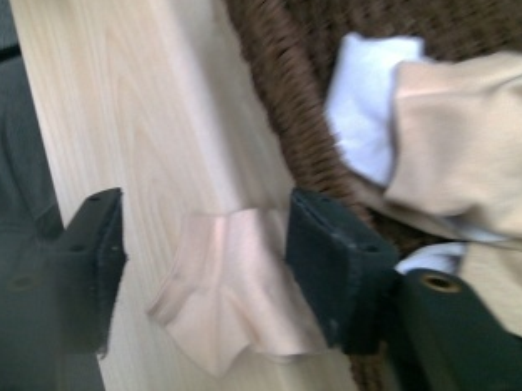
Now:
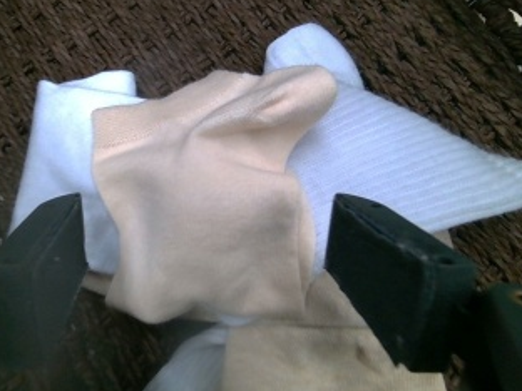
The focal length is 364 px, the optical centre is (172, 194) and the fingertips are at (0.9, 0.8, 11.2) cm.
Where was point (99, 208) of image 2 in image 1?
[383, 132]
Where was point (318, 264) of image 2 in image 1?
out of view
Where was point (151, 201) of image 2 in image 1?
[450, 129]
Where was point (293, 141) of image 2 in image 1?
out of view
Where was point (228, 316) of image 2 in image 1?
[479, 231]
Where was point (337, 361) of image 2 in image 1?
out of view
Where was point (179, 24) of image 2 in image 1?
[462, 13]
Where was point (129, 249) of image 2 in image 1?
[415, 163]
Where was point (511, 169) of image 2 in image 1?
out of view
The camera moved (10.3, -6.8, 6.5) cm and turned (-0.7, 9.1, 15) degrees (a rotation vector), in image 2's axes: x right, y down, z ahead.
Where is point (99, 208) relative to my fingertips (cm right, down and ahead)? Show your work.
In image 1: (383, 132)
Lens distortion: small
Corrected for the turn = (383, 132) rotated by (0.7, -9.1, -15) degrees = (291, 90)
Disparity in x = 291 − 99 = 192 px
Pixels from centre = 291 − 172 = 119 px
Depth = (focal length × move right − pixels from centre × move ahead) ÷ disparity = (364 × 10.3 − 119 × 6.5) ÷ 192 = (3749.2 − 773.5) ÷ 192 = 2975.7 ÷ 192 = 15.5 cm
Right of the camera = (x − centre x) × depth ÷ focal length = (99 − 172) × 15.5 ÷ 364 = -3.1 cm
Down from the camera = (y − centre y) × depth ÷ focal length = (208 − 194) × 15.5 ÷ 364 = 0.6 cm
From the fingertips = (right, down, depth) − fingertips = (-3.1, 0.6, 15.5) − (0.9, 0.8, 11.2) = (-4.0, -0.2, 4.3) cm
Between the fingers? no
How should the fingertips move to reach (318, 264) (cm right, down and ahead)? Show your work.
In image 1: out of view, so can't triangulate
Depth ≈ 13.5 cm
Right of the camera = (x − centre x) × depth ÷ focal length = (318 − 172) × 13.5 ÷ 364 = 5.4 cm
Down from the camera = (y − centre y) × depth ÷ focal length = (264 − 194) × 13.5 ÷ 364 = 2.6 cm
From the fingertips = (right, down, depth) − fingertips = (5.4, 2.6, 13.5) − (0.9, 0.8, 11.2) = (4.5, 1.8, 2.3) cm
Between the fingers? no
